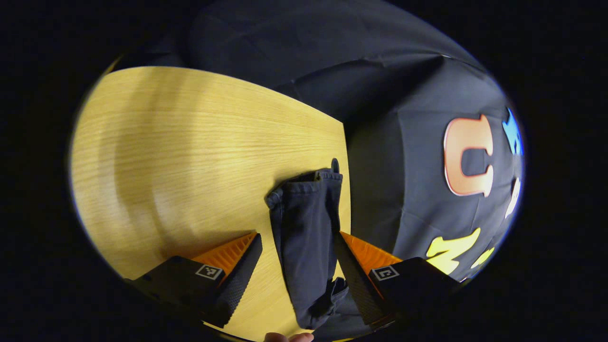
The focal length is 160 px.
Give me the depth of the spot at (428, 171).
About 327 mm.
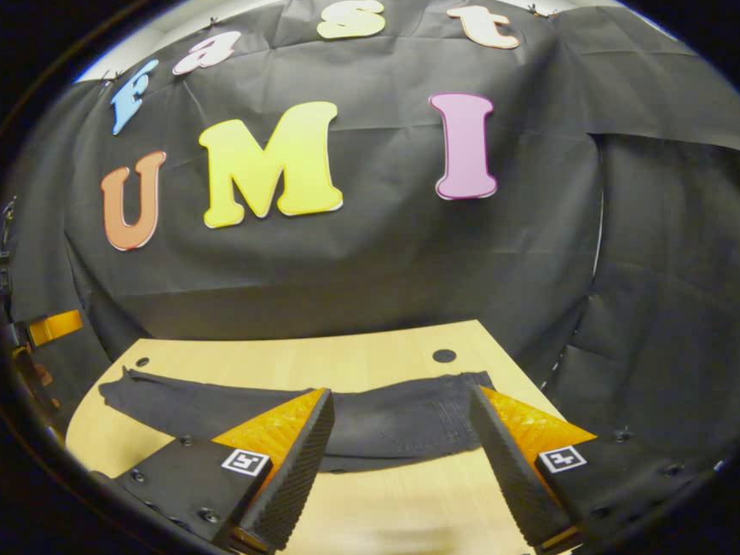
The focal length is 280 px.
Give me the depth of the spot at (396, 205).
About 589 mm.
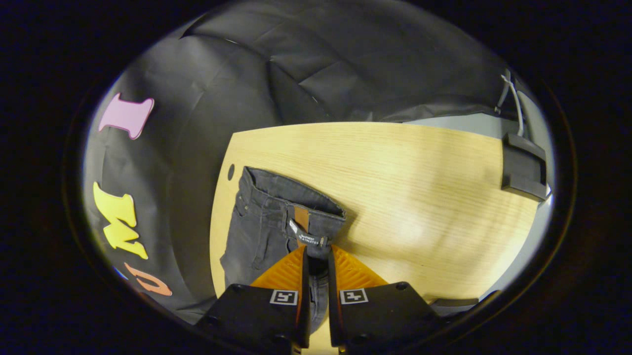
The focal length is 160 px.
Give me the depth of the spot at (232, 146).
About 484 mm.
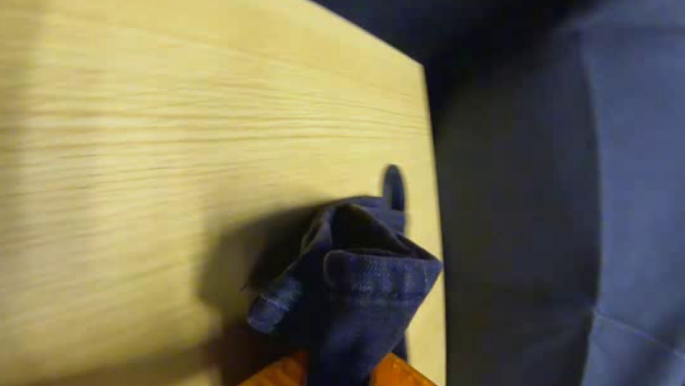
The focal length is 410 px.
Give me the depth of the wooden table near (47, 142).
About 93 mm.
